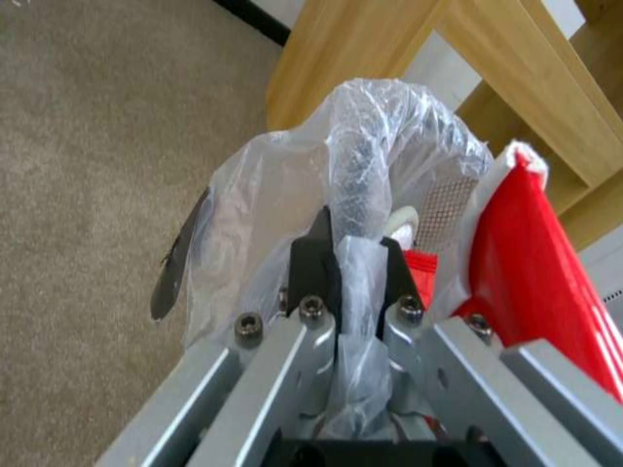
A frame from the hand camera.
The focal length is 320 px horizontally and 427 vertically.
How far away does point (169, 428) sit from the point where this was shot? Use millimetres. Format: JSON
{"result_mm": 63}
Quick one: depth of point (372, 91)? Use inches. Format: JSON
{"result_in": 5}
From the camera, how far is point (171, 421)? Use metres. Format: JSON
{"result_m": 0.06}
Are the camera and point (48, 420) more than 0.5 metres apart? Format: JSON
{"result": false}
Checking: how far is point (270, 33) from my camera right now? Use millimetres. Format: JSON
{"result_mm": 985}
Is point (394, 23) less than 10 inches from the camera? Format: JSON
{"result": false}
